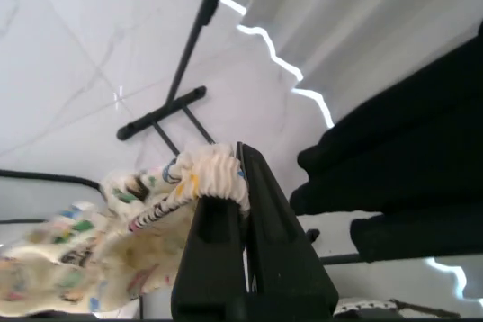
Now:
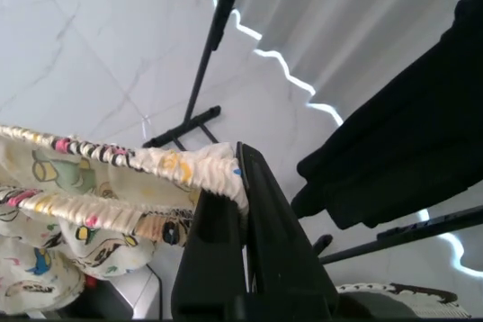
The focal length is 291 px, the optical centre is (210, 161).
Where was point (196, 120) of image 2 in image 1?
[179, 103]
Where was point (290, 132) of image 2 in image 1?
[279, 118]
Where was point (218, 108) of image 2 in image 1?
[203, 89]
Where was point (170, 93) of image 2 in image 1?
[149, 70]
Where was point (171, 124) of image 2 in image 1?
[150, 106]
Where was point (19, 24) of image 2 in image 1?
out of view
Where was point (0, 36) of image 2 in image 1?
out of view
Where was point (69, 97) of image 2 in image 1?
[29, 70]
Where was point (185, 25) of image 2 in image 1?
out of view
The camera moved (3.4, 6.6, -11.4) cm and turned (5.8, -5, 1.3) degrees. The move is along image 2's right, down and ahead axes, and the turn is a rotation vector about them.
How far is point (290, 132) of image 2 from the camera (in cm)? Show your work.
Match in image 1: (279, 118)
Lens distortion: small
Corrected for the turn = (279, 118) rotated by (-5.8, 5, -1.3) degrees = (305, 145)
Shift in x = 305 - 290 = 15 px
Pixels from centre = 305 - 210 = 95 px
Depth = (focal length * move right - pixels from centre * move ahead) / shift = (291 * 3.4 - 95 * (-11.4)) / 15 = (989.4 - (-1083)) / 15 = 2072.4 / 15 = 138.2 cm
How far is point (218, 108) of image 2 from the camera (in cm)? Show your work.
Match in image 1: (203, 89)
Lens distortion: small
Corrected for the turn = (203, 89) rotated by (-5.8, 5, -1.3) degrees = (227, 119)
Shift in y = 119 - 108 = 11 px
Pixels from centre = 119 - 161 = -42 px
Depth = (focal length * move down - pixels from centre * move ahead) / shift = (291 * 6.6 - (-42) * (-11.4)) / 11 = (1920.6 - 478.8) / 11 = 1441.8 / 11 = 131.1 cm
